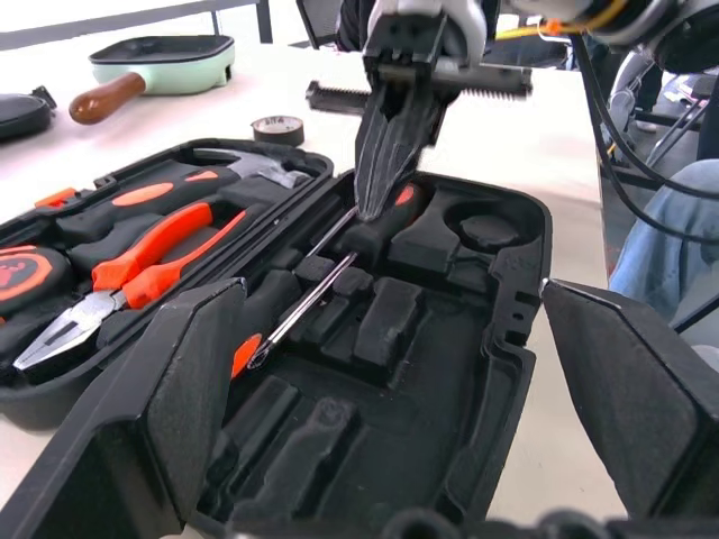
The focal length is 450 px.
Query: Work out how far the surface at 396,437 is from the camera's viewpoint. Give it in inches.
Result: 6.5 inches
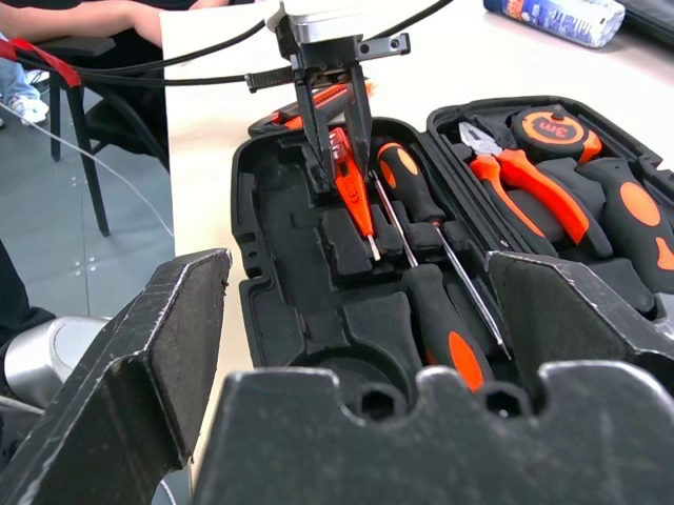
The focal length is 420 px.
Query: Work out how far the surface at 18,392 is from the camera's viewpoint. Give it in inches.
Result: 12.8 inches
